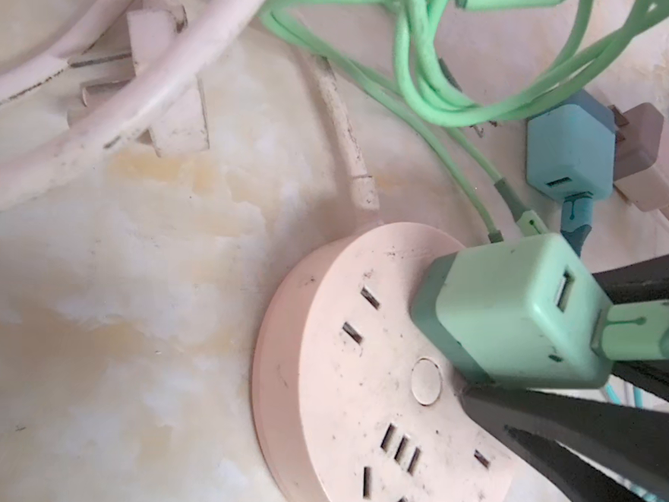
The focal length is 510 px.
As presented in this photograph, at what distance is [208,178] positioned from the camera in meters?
0.166

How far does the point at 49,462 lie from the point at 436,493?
114mm

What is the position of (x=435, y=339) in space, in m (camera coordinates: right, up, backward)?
(0.032, -0.027, -0.168)

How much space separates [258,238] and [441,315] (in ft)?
0.212

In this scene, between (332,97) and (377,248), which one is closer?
(377,248)

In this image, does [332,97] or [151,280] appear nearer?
[151,280]

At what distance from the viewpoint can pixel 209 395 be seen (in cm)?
15.2

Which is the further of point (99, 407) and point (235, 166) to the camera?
point (235, 166)

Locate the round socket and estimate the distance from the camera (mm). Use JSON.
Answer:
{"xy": [348, 415], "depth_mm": 146}

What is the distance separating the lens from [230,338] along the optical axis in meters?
0.160

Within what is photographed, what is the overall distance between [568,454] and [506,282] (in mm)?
59

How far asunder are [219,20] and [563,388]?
13.0 cm

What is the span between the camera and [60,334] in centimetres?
13.1

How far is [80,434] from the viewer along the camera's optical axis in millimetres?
129

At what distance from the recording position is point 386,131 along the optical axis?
0.720 ft

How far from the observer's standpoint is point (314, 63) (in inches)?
7.85

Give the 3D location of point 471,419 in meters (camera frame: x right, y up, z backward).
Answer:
(0.046, -0.054, -0.174)

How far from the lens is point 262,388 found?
156mm
